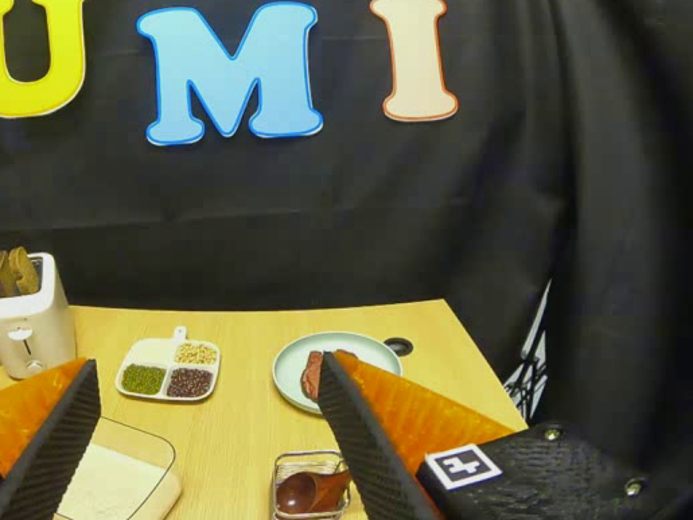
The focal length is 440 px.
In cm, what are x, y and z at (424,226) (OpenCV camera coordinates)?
(16.9, -7.3, 92.7)

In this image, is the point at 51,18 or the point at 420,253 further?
the point at 420,253

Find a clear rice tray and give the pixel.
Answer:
(116, 492)

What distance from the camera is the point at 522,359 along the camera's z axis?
1.099m

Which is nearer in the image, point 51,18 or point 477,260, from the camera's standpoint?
point 51,18

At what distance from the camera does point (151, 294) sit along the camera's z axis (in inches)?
33.52

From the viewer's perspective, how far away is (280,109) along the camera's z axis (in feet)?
2.503

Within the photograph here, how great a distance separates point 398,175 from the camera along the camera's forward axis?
87.1 cm

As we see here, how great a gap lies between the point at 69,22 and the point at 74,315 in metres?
0.654

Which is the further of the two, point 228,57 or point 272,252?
point 272,252

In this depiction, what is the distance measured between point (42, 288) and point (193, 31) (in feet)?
1.896

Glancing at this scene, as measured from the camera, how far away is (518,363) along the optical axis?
1.103 metres

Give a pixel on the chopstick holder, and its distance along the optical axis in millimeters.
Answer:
[308,495], 377 millimeters

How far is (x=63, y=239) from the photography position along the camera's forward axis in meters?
0.745

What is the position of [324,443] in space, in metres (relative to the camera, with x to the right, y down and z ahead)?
(-0.009, 0.277, 0.536)

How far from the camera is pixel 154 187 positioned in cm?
75.8

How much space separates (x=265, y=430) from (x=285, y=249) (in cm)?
44.4

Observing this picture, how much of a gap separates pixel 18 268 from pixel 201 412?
14.47 inches

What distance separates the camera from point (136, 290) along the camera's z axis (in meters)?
0.839
